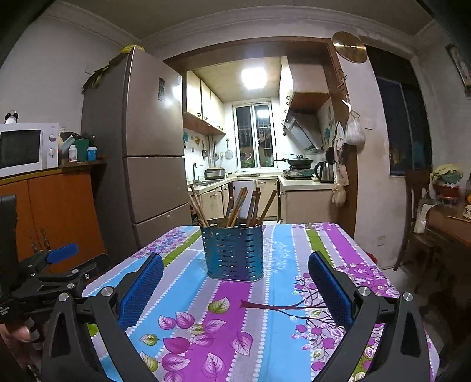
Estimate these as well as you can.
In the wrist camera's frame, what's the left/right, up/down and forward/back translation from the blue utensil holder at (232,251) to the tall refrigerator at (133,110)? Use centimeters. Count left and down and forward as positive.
(+53.0, -58.8, +36.4)
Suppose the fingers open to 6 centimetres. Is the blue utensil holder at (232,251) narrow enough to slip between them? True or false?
false
